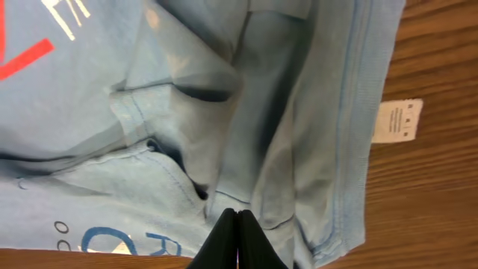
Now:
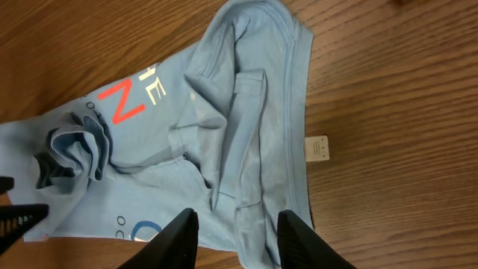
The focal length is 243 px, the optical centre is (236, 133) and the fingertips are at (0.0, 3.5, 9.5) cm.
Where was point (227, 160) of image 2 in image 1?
[230, 141]
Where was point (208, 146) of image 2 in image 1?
[199, 132]
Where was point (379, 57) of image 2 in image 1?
out of view
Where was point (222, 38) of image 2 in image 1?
out of view
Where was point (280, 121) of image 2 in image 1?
[338, 73]
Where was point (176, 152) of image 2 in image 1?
[133, 135]
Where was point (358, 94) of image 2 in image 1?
out of view
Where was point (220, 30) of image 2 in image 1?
out of view
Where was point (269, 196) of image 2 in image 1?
[304, 200]
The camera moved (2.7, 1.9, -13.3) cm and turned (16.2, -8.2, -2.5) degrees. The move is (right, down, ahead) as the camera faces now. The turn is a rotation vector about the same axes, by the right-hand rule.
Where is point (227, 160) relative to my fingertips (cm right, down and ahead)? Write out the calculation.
Match in image 1: (230, 141)
Lens distortion: small
Corrected for the turn = (230, 141) rotated by (-16.2, 8.2, 2.5) degrees = (264, 213)
Disparity in y = 213 - 160 = 53 px
Pixels from centre = 213 - 133 = 80 px
Depth = (focal length × move down - pixels from centre × move ahead) / disparity = (243 × 1.9 - 80 × (-13.3)) / 53 = (461.7 - (-1064)) / 53 = 1525.7 / 53 = 28.8 cm
Right of the camera = (x - centre x) × depth / focal length = (227 - 236) × 28.8 / 243 = -1.1 cm
Down from the camera = (y - centre y) × depth / focal length = (160 - 133) × 28.8 / 243 = 3.2 cm
Offset = (right, down, depth) - fingertips = (-1.1, 3.2, 28.8) - (0.0, 3.5, 9.5) = (-1.1, -0.3, 19.3) cm
Would the fingertips close on that exact spot? no
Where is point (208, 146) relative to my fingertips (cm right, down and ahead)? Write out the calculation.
Match in image 1: (199, 132)
Lens distortion: small
Corrected for the turn = (199, 132) rotated by (-16.2, 8.2, 2.5) degrees = (232, 201)
Disparity in y = 201 - 146 = 55 px
Pixels from centre = 201 - 133 = 68 px
Depth = (focal length × move down - pixels from centre × move ahead) / disparity = (243 × 1.9 - 68 × (-13.3)) / 55 = (461.7 - (-904.4)) / 55 = 1366.1 / 55 = 24.8 cm
Right of the camera = (x - centre x) × depth / focal length = (208 - 236) × 24.8 / 243 = -2.9 cm
Down from the camera = (y - centre y) × depth / focal length = (146 - 133) × 24.8 / 243 = 1.3 cm
Offset = (right, down, depth) - fingertips = (-2.9, 1.3, 24.8) - (0.0, 3.5, 9.5) = (-2.9, -2.2, 15.3) cm
Would the fingertips close on that exact spot? no
